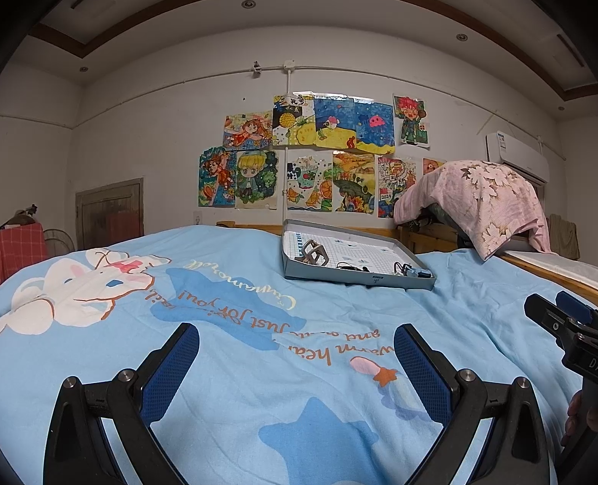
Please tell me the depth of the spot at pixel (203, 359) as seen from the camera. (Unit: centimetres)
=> 17.5 cm.
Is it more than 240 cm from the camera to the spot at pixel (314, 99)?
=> No.
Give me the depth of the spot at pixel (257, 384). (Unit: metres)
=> 0.167 m.
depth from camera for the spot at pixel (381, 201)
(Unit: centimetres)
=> 134.7 cm.
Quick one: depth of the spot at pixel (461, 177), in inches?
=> 27.1 in.
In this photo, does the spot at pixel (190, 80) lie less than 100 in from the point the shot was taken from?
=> Yes.
